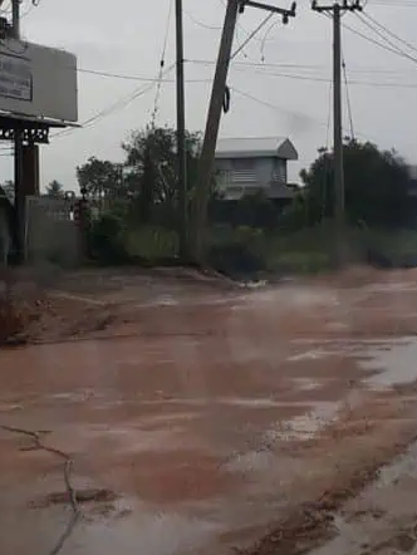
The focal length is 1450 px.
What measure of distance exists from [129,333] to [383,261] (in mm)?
25115

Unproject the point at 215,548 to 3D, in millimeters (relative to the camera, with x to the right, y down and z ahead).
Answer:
(34, 1554, 8538)

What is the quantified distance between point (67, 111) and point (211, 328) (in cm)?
1626

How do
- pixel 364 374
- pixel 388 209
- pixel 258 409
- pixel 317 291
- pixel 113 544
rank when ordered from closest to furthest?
pixel 113 544
pixel 258 409
pixel 364 374
pixel 317 291
pixel 388 209

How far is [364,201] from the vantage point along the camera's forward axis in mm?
48196

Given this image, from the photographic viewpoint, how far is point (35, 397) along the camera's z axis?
16.0 m

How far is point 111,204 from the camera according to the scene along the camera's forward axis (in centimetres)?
4854

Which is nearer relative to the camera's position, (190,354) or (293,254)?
(190,354)

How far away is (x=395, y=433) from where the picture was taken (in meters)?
12.9

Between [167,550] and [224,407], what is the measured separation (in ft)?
21.0

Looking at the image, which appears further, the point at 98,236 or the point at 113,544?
the point at 98,236

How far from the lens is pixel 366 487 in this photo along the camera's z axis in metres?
10.3

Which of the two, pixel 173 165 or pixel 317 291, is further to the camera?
pixel 173 165

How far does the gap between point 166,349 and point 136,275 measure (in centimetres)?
1642

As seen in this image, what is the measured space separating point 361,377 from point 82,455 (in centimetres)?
644

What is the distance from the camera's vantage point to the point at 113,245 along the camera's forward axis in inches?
1661

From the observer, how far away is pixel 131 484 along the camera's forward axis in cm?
1056

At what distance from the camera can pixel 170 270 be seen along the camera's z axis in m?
39.7

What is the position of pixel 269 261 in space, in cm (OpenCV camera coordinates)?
(191, -50, 4608)

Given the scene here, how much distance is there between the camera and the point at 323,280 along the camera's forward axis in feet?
138

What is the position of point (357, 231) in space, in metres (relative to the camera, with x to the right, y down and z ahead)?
(4.86, -1.51, 47.94)

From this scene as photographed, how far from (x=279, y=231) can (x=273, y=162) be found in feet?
84.6

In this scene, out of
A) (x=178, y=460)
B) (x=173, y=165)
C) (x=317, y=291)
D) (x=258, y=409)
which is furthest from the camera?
(x=173, y=165)
